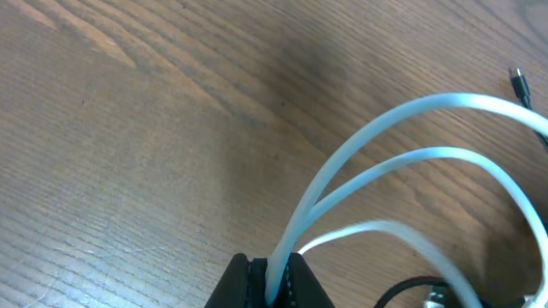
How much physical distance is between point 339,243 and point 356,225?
0.02 meters

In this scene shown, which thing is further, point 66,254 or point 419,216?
point 419,216

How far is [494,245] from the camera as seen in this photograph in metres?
0.29

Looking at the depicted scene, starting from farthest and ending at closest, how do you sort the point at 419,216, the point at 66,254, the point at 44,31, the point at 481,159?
the point at 481,159 > the point at 419,216 > the point at 44,31 > the point at 66,254

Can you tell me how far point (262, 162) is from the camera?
0.25 meters

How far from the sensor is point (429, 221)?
0.28 metres

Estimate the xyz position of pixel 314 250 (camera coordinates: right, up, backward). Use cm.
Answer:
(3.0, -7.1, -24.9)

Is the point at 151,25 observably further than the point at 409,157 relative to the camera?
No

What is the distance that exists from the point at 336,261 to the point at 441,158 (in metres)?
0.13

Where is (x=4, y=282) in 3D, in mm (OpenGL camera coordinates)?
(-165, -78, -200)

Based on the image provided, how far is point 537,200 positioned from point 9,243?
16.37 inches

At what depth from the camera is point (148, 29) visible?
25.1 cm

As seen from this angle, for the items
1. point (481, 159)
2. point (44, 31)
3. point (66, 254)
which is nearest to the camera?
point (66, 254)

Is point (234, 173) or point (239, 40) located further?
point (239, 40)

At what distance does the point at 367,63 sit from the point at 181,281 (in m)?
0.23

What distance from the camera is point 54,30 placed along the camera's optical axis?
9.24 inches

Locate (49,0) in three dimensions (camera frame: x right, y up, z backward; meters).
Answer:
(-0.163, 0.111, -0.238)

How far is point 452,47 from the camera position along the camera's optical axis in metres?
0.32

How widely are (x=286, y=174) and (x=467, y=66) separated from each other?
0.680 ft

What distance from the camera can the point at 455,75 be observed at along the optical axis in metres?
0.31

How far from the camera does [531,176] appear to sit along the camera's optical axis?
31.0cm

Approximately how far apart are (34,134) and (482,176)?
1.158 ft

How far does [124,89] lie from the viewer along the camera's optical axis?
9.40 inches
